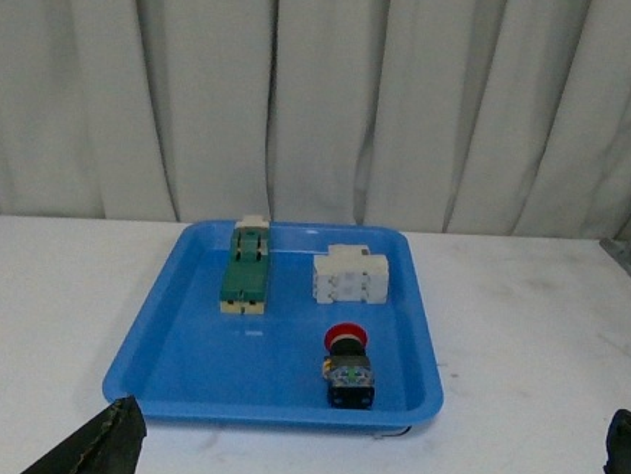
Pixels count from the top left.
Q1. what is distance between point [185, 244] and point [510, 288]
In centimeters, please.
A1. About 36.7 centimeters apart.

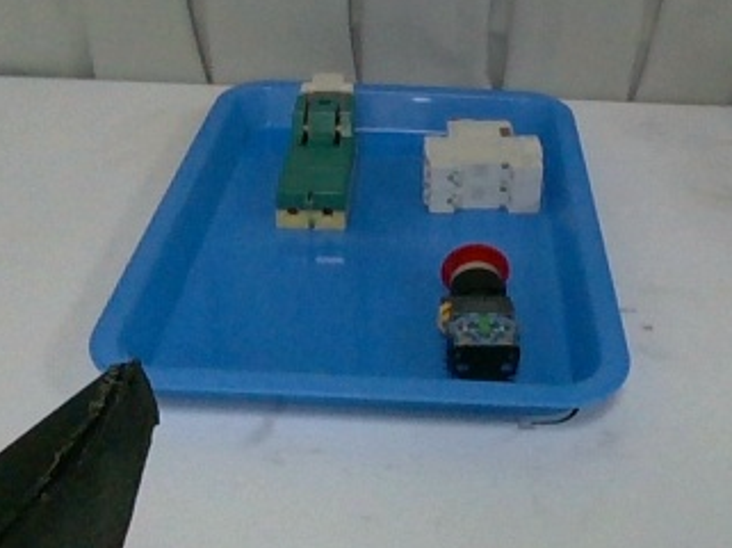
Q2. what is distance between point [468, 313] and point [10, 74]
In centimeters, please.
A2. About 49.8 centimeters apart.

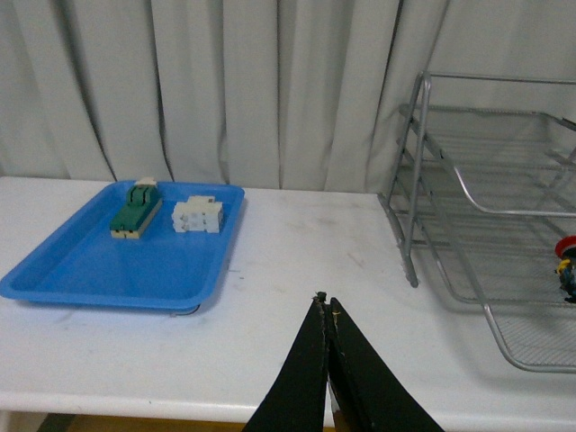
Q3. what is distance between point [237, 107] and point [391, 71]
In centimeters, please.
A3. About 27.0 centimeters apart.

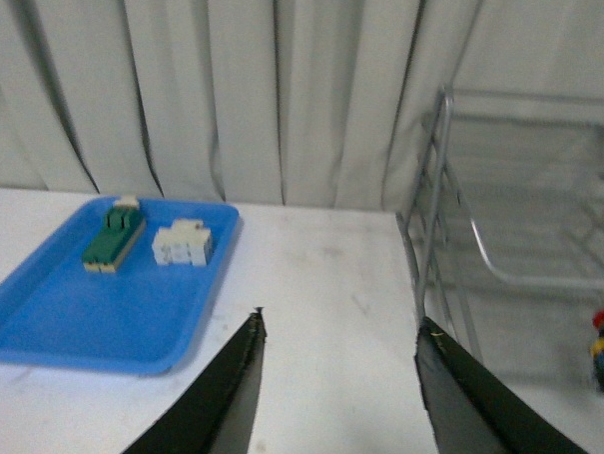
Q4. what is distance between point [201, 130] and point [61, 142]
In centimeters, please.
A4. About 24.7 centimeters apart.

